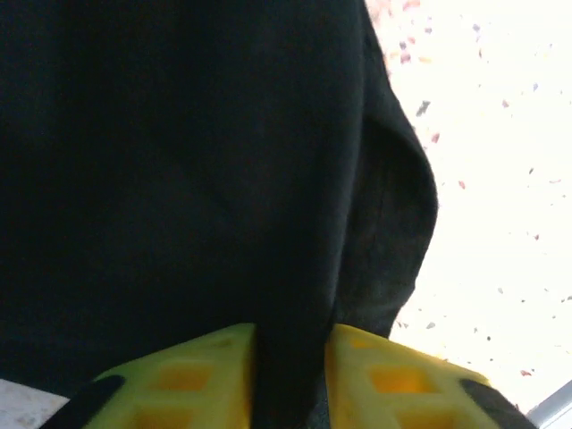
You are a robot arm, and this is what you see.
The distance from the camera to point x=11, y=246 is 8.8 cm.
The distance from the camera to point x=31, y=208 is 8.8 cm.
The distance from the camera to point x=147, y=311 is 9.1 cm.
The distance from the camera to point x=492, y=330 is 10.2 cm.
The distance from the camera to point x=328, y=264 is 8.7 cm.
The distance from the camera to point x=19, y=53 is 8.3 cm.
